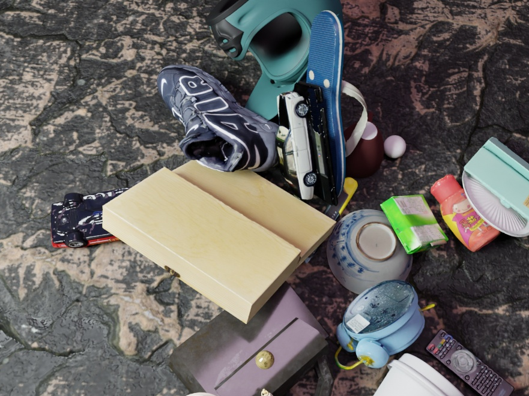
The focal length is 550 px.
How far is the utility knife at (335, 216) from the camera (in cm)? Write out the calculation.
Edge pixels: (353, 178), (304, 262)
Real size parallel to the image plane ≈ 16.1 cm
Size in pixels = √((353 - 304)² + (262 - 178)²) = 97 px
Distance = focal length × real size / size in pixels = 550 × 16.1 / 97 = 91.3 cm
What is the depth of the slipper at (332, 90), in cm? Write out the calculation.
Edge pixels: (324, 11), (339, 194)
Real size parallel to the image plane ≈ 29.5 cm
Size in pixels = √((339 - 324)² + (194 - 11)²) = 184 px
Distance = focal length × real size / size in pixels = 550 × 29.5 / 184 = 88.2 cm
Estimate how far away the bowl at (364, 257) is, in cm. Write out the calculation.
Edge pixels: (327, 255), (412, 256)
Real size parallel to the image plane ≈ 13.7 cm
Size in pixels = √((412 - 327)² + (256 - 255)²) = 85 px
Distance = focal length × real size / size in pixels = 550 × 13.7 / 85 = 88.6 cm
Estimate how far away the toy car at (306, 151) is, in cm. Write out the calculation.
Edge pixels: (295, 84), (312, 198)
Real size parallel to the image plane ≈ 18.0 cm
Size in pixels = √((312 - 295)² + (198 - 84)²) = 115 px
Distance = focal length × real size / size in pixels = 550 × 18.0 / 115 = 86.1 cm
